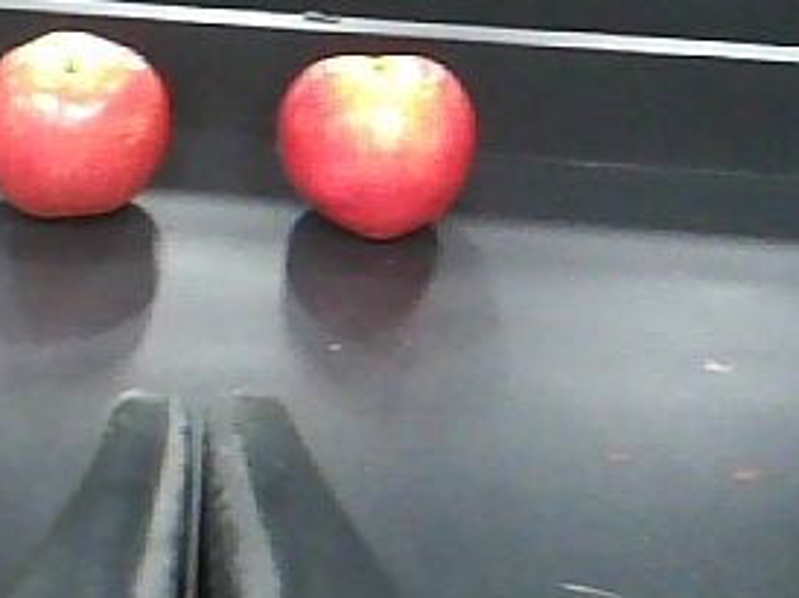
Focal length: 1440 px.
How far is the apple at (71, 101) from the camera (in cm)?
75.9
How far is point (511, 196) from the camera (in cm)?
78.5
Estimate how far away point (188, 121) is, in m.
0.840
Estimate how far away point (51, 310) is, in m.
0.660
